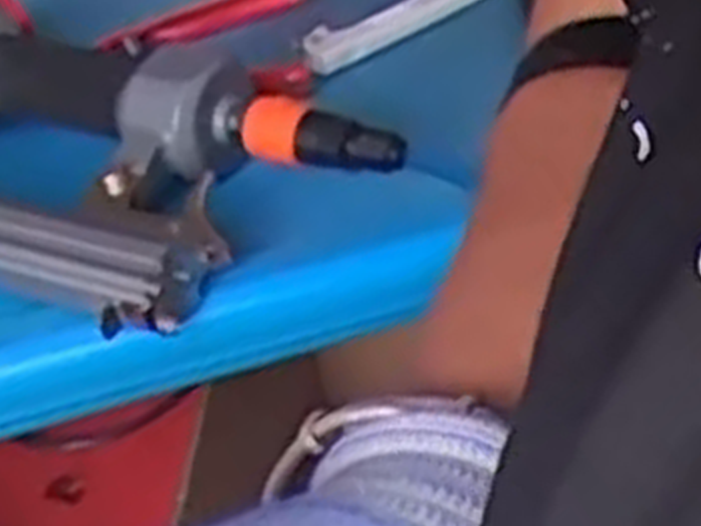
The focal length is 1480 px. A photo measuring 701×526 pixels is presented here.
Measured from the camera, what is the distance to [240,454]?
921 millimetres

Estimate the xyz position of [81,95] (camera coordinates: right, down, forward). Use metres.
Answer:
(-0.119, -0.075, 0.662)

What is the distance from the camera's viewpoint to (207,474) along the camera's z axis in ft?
2.99

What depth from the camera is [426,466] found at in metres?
0.25

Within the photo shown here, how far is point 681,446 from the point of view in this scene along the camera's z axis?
0.527ft

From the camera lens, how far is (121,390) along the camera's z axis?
55.3 cm

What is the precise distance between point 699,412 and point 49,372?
0.41 meters

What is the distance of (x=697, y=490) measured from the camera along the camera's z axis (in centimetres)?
15.8

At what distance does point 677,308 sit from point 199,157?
0.44 metres

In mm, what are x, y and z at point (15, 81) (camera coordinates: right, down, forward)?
(-144, -78, 644)

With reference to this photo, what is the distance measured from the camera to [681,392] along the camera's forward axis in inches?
6.34

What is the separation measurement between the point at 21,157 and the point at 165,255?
15.4cm

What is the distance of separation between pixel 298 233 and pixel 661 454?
41.3 centimetres

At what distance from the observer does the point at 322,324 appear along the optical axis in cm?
56.0

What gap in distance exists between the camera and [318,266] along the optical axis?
56.0 cm

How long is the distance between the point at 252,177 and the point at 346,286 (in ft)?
0.28

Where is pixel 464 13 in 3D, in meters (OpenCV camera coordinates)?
(0.056, -0.123, 0.718)
